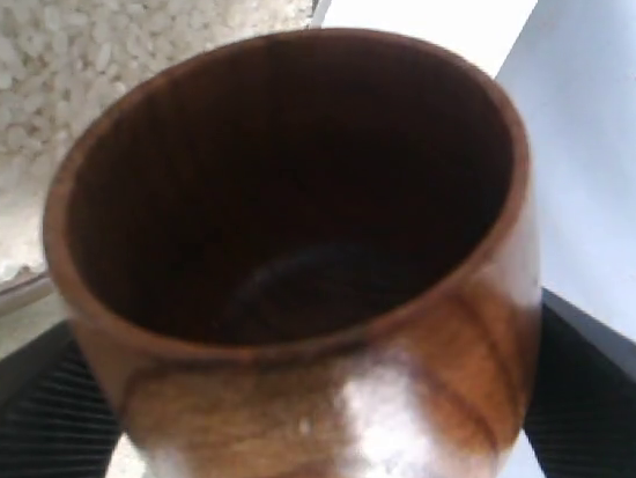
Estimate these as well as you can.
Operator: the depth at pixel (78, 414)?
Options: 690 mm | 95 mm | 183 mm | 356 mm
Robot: 95 mm
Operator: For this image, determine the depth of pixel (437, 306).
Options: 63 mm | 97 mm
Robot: 63 mm
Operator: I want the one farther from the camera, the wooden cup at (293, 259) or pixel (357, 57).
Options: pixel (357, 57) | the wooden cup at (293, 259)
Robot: the wooden cup at (293, 259)
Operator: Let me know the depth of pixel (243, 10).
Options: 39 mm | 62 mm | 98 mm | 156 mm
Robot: 156 mm
